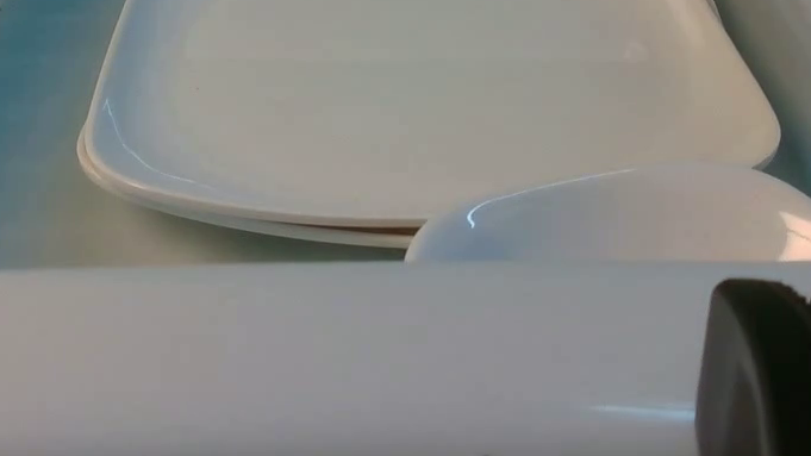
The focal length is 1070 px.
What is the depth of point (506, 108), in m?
0.418
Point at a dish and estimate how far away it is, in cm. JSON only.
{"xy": [646, 217], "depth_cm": 32.0}
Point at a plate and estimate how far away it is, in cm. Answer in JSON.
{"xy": [419, 64], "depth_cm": 44.8}
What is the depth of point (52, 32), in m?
0.508
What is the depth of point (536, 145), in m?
0.398
